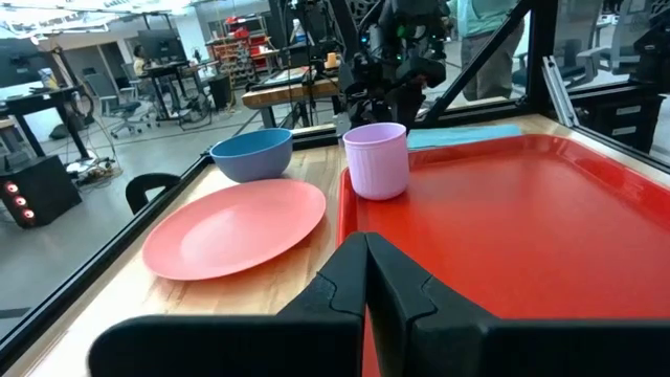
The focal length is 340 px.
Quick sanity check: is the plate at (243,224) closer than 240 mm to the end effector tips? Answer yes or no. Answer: no
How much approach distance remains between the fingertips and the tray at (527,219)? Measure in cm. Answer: 26.2
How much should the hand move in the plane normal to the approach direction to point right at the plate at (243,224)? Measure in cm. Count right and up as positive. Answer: -15.1, -16.3
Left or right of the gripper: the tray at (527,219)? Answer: right
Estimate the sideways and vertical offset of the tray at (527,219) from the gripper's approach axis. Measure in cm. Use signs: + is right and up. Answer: 21.0, -10.9
